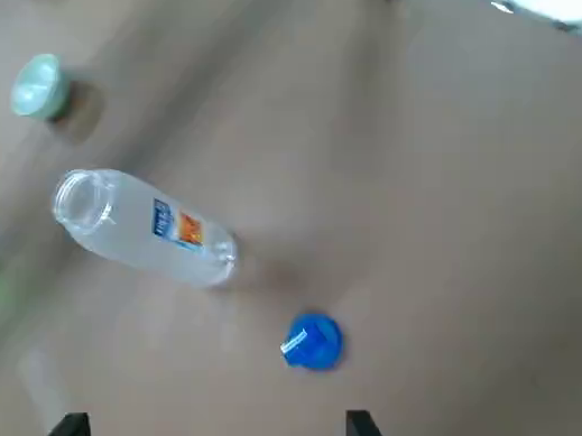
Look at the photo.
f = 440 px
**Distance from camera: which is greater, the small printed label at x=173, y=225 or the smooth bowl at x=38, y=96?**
The smooth bowl

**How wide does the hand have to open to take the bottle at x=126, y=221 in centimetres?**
8.4 cm

